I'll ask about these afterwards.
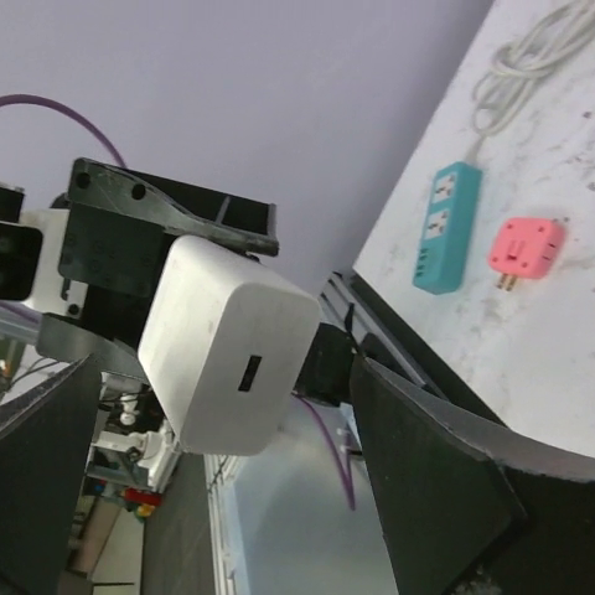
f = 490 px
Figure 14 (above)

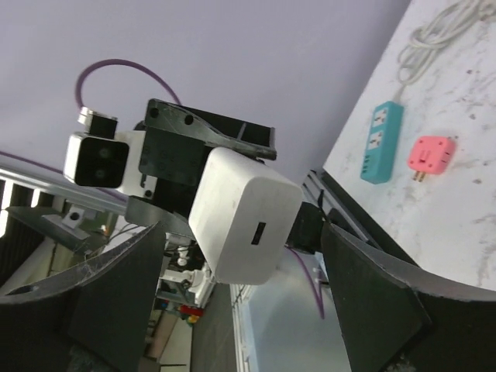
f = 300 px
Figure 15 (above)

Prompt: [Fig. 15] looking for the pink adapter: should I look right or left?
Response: right

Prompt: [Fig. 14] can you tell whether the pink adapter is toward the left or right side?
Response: right

